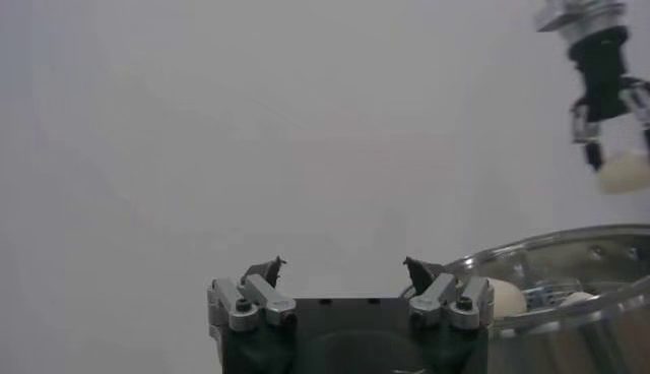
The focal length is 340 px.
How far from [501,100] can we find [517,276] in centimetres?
41.7

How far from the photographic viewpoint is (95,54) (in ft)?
2.10

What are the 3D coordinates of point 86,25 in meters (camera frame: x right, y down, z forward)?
(-0.467, -0.315, 0.643)

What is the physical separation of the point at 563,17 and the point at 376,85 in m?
0.33

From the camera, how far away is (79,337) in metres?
0.60

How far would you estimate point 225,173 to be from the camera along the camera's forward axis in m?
0.65

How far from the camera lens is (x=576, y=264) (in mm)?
445

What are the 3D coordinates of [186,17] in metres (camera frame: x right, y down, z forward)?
(-0.282, -0.342, 0.666)

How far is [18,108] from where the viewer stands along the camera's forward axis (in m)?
0.62

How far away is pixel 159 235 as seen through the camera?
2.053 ft

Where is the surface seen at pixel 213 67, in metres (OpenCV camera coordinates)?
(-0.225, -0.240, 0.662)

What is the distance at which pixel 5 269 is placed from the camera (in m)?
0.59

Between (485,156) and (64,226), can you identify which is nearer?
(64,226)

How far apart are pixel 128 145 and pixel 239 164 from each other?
8.30 inches

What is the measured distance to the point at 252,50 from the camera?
2.213ft

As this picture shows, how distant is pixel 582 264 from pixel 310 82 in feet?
1.79

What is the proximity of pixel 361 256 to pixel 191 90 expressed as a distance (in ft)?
1.53

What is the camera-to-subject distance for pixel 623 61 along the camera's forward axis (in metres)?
0.43

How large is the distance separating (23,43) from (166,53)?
258 millimetres

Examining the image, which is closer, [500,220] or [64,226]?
[64,226]
